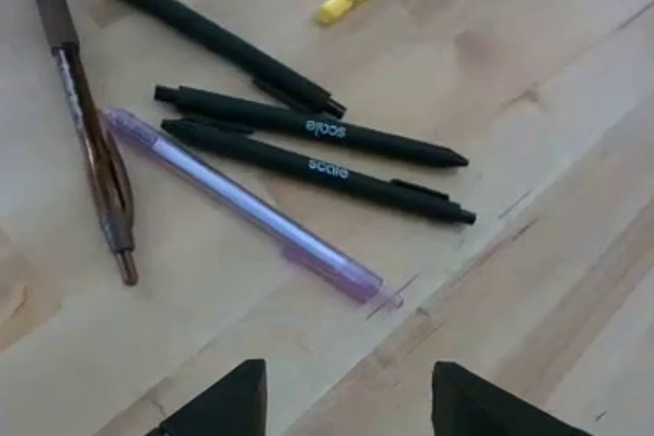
(1) If I nudge the brown pen near (106, 170) horizontally to decrease its separation from the gripper, does it move right or left?
Solution: Right
(2) If the picture were reflected across its vertical centre line, is the purple pen near (309, 252) then to the right or left of the brown pen near (106, 170)?
Solution: Left
